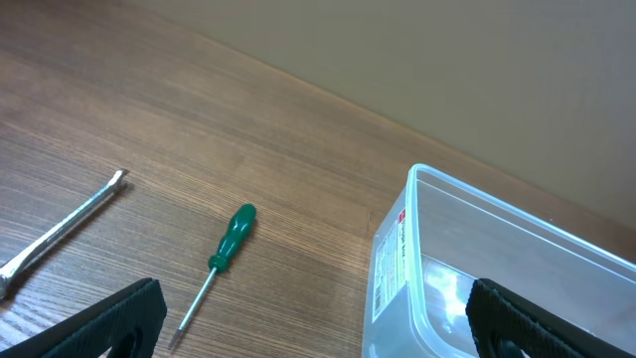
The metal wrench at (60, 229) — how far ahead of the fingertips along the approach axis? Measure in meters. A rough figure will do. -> 0.12 meters
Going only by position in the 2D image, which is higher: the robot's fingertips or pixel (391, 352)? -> The robot's fingertips
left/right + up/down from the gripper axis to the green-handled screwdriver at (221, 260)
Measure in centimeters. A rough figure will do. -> Left: 8 centimeters; down: 10 centimeters
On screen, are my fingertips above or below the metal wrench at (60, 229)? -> Below
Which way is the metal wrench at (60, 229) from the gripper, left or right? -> Left
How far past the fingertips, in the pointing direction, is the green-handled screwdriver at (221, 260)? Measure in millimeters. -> 128 millimeters
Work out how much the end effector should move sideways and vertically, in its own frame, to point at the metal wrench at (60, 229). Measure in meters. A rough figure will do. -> Left: 0.19 meters; down: 0.06 meters
